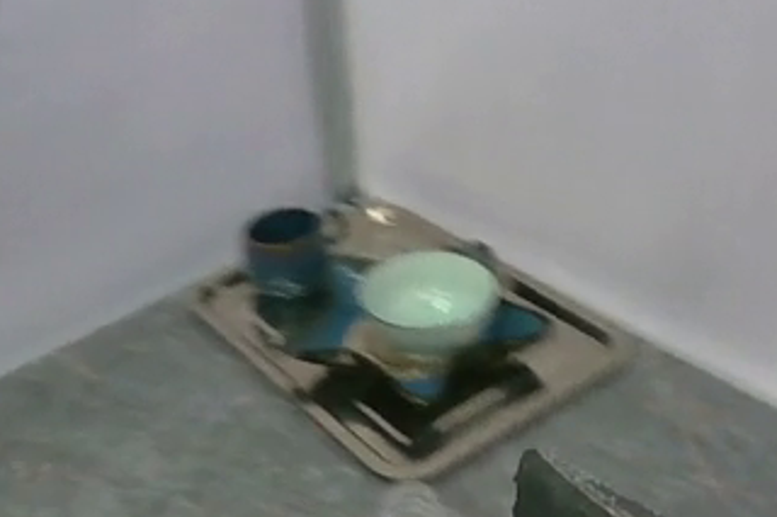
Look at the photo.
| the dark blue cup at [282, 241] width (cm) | 7.7 |
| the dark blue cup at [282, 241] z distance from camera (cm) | 91.8 |
